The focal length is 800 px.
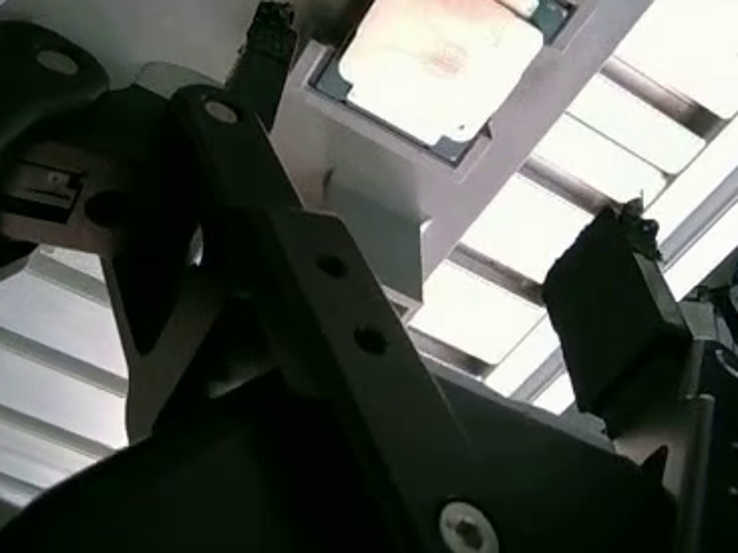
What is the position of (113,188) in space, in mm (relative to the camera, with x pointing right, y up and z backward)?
(-32, 11, -100)

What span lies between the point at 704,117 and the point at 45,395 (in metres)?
0.26

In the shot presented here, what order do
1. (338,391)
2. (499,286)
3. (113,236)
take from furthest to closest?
(499,286)
(113,236)
(338,391)

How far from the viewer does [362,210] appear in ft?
0.79

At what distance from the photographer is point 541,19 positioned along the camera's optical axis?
19.9cm

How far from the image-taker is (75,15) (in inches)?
8.37

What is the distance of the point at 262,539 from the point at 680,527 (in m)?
0.04

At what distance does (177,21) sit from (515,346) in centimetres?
16.4

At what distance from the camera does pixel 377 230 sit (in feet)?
0.77

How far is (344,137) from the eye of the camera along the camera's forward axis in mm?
233

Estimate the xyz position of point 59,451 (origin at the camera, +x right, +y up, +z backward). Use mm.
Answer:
(-127, -71, -336)

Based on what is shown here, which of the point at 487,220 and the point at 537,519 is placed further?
the point at 487,220

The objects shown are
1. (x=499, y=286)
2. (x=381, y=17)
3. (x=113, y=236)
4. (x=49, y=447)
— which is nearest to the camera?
(x=113, y=236)

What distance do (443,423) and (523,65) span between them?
14.8 cm

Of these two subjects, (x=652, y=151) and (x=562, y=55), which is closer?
(x=562, y=55)

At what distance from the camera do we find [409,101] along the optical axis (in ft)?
0.69

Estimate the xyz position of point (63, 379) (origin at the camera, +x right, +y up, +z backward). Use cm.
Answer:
(-11.6, -3.8, -30.9)

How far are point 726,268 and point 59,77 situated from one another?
54.20 inches

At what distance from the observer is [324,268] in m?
0.09

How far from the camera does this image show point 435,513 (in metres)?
0.07

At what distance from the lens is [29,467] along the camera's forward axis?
343 mm

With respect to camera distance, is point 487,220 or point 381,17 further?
point 487,220
